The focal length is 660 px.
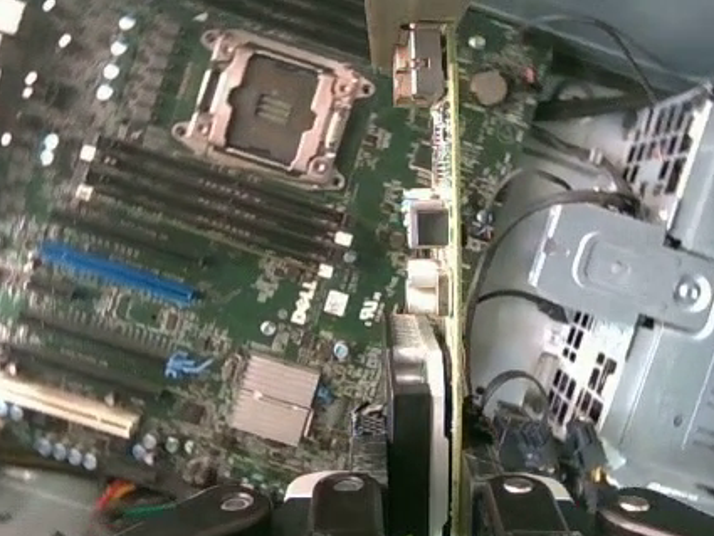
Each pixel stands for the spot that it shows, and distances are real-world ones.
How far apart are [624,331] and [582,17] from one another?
163 millimetres

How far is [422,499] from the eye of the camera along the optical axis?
12.8 centimetres

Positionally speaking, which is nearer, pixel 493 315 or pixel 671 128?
pixel 671 128

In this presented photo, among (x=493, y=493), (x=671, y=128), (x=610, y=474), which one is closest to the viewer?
(x=493, y=493)

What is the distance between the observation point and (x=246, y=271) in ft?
1.27

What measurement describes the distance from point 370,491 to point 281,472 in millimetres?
306

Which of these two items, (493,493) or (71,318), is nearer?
(493,493)

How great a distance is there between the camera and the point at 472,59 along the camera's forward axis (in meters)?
0.38

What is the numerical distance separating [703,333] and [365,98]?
0.22m

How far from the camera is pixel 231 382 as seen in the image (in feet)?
1.29

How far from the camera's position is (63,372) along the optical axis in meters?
0.39

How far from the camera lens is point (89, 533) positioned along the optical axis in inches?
13.39

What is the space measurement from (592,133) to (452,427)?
316 millimetres

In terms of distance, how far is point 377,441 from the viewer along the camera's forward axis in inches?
5.42

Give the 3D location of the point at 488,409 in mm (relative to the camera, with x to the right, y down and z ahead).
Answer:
(78, 83, 392)

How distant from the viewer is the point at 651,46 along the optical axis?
13.20 inches

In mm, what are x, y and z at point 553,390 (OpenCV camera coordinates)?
(116, 72, 388)

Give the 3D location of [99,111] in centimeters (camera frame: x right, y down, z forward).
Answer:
(-14.7, -9.0, 38.2)

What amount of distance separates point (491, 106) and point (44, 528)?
1.071 ft

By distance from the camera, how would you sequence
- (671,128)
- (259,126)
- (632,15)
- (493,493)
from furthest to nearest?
(259,126), (671,128), (632,15), (493,493)

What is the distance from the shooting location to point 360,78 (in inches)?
14.75

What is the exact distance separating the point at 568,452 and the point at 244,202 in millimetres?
217

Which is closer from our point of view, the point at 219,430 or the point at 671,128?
the point at 671,128
